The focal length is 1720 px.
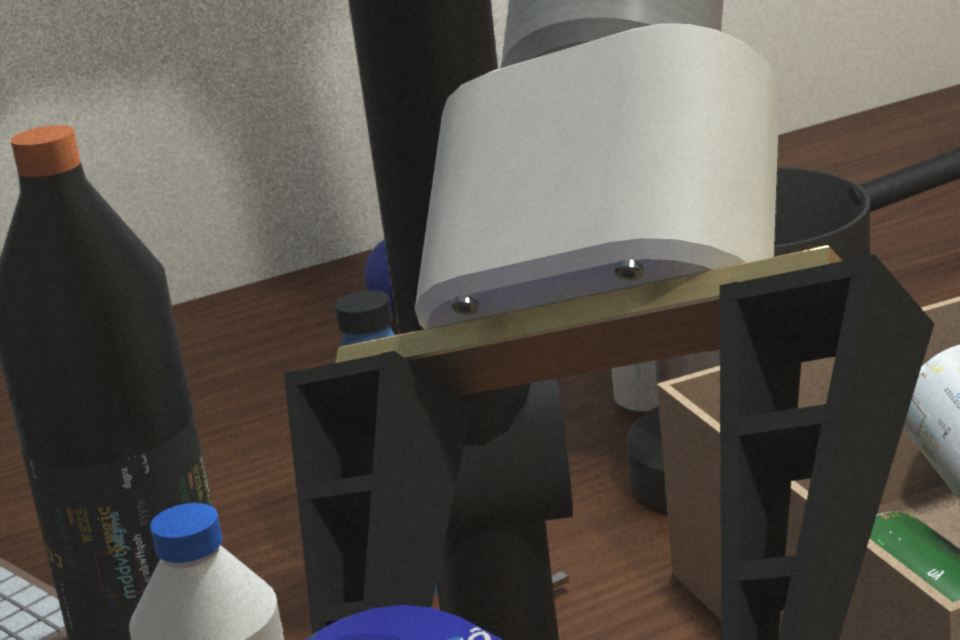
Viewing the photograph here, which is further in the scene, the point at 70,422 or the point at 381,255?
the point at 381,255

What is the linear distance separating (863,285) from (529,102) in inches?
3.11

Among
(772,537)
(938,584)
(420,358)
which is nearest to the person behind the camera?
(772,537)

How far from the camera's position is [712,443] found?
886 mm

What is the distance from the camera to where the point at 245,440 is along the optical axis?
3.935 ft

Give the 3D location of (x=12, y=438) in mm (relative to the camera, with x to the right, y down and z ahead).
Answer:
(-338, 86, 1245)

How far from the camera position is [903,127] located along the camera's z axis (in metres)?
1.660

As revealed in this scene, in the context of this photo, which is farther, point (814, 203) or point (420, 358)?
point (814, 203)

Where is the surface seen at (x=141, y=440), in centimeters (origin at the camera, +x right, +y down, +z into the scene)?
(-16.6, 5.9, 84.6)

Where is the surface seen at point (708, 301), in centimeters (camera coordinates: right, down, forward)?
(3.8, -0.3, 28.9)

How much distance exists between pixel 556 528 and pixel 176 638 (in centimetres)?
33.5

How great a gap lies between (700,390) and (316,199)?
2.021ft

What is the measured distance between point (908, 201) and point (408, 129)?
0.943 m

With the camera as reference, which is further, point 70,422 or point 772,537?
point 70,422

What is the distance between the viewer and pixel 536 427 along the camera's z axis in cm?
69.7

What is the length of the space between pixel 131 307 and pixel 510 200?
543mm

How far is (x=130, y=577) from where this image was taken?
2.847ft

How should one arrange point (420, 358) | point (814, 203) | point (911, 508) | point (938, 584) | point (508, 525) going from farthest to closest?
point (814, 203) → point (911, 508) → point (938, 584) → point (508, 525) → point (420, 358)

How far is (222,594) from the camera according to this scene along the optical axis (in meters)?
0.765

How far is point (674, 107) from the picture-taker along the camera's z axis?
11.85 inches

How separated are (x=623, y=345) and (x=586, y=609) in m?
0.669

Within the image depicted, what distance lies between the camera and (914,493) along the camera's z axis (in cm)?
102.5

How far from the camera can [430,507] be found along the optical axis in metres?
0.321
